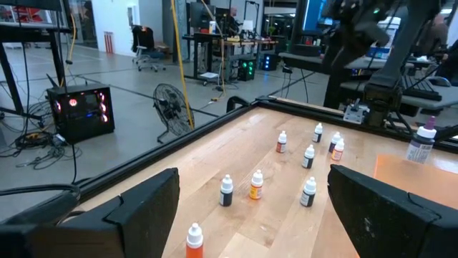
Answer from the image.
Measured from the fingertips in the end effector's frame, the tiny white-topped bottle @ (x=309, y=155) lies 14.4 centimeters right, 14.5 centimeters down and 32.0 centimeters forward.
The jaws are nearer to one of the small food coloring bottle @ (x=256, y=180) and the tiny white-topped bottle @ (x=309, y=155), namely the small food coloring bottle.
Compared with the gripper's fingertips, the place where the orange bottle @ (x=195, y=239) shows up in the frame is lower.
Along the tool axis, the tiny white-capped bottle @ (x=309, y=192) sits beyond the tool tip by 20.5 centimeters.
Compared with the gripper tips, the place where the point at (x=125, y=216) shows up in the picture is lower.
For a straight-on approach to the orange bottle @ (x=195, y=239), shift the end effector 5.0 centimeters left and 14.2 centimeters down.
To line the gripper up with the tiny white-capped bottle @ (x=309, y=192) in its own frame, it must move 15.3 centimeters down.
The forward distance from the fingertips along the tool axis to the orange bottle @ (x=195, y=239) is 10.0 centimeters.
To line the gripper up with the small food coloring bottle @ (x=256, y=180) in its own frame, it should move 2.9 centimeters right and 13.9 centimeters down.
